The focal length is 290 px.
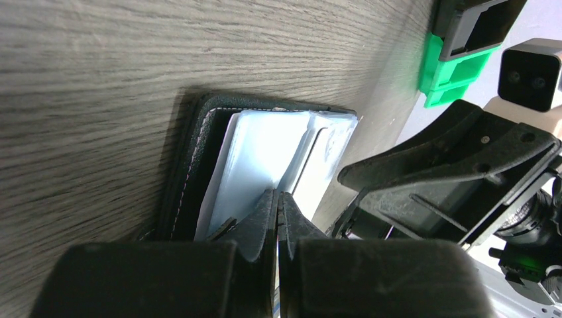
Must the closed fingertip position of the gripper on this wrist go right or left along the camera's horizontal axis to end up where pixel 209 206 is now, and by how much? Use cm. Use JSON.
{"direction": "left", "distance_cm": 2.1}

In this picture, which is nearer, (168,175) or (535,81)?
(168,175)

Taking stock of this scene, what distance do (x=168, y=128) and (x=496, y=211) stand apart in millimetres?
215

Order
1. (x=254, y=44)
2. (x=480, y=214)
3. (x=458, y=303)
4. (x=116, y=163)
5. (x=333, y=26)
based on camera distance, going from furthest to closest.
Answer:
(x=480, y=214)
(x=333, y=26)
(x=254, y=44)
(x=116, y=163)
(x=458, y=303)

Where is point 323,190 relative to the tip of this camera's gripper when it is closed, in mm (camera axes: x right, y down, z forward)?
(32, 3, 53)

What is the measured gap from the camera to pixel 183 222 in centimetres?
8.8

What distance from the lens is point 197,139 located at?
0.253 feet

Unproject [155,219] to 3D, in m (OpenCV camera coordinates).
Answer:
(-0.038, 0.018, 0.086)

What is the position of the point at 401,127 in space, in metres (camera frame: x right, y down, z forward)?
(0.278, -0.077, 0.660)

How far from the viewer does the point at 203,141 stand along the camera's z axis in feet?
0.259

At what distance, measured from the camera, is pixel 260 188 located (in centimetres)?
12.4

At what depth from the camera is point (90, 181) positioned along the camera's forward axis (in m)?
0.062

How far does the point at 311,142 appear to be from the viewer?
140mm

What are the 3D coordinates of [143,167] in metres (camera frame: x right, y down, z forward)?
(-0.035, 0.002, 0.072)

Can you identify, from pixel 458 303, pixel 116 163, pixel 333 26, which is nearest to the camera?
pixel 458 303

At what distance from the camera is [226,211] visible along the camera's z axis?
105mm

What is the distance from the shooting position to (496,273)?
0.445 metres

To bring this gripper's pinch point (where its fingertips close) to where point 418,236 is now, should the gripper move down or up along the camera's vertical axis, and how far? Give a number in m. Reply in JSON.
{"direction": "down", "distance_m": 0.035}

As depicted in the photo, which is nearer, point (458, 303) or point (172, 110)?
point (458, 303)

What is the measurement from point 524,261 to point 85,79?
0.348 metres

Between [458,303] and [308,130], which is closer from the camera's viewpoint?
[458,303]

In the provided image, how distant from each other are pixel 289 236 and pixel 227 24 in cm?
6.1

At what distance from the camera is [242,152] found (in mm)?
96

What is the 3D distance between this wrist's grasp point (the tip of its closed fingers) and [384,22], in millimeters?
131

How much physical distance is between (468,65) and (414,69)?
130 mm

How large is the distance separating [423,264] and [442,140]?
8.32 inches

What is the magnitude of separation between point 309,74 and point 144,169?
0.082 metres
